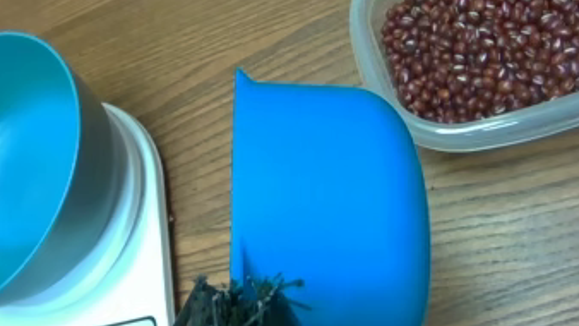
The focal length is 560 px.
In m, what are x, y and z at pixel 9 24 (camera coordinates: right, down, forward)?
(-0.256, -0.126, 0.482)

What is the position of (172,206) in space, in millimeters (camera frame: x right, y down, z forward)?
(-78, 28, 368)

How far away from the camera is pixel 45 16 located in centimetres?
46.9

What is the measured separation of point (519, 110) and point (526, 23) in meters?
0.061

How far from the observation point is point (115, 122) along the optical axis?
359 millimetres

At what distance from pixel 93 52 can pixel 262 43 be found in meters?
0.150

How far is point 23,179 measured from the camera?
36.8 cm

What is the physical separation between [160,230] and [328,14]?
0.180 meters

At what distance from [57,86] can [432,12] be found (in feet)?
0.776

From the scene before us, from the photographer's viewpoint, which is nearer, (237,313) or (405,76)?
(237,313)

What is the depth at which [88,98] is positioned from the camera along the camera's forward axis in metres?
0.300

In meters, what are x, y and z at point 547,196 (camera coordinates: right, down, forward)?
(0.132, 0.016, 0.297)

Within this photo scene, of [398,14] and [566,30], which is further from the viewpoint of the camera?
[398,14]

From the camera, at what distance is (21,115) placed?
1.222 ft

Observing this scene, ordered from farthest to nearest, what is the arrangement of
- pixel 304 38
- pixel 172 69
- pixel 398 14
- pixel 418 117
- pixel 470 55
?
pixel 172 69 → pixel 304 38 → pixel 398 14 → pixel 470 55 → pixel 418 117

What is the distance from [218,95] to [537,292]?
0.224 meters

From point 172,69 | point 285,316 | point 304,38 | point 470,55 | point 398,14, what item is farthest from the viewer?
point 172,69

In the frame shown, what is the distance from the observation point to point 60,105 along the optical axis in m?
0.363

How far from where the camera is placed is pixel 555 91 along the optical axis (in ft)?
0.850

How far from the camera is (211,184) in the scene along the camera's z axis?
1.193 ft

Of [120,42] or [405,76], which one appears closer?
[405,76]

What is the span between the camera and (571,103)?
23.6 cm

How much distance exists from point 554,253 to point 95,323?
258mm
